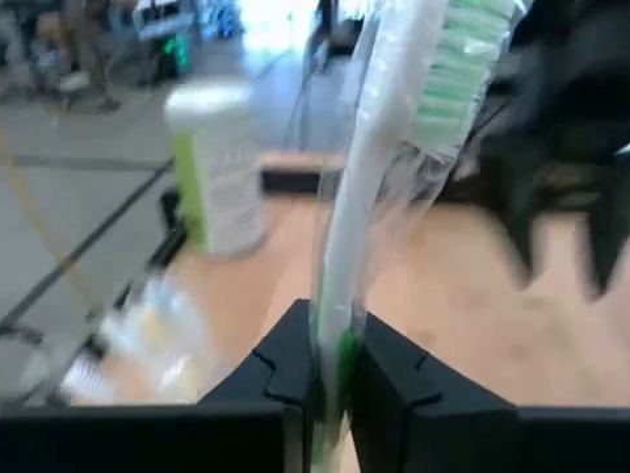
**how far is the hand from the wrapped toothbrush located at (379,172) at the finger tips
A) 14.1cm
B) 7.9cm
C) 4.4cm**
C

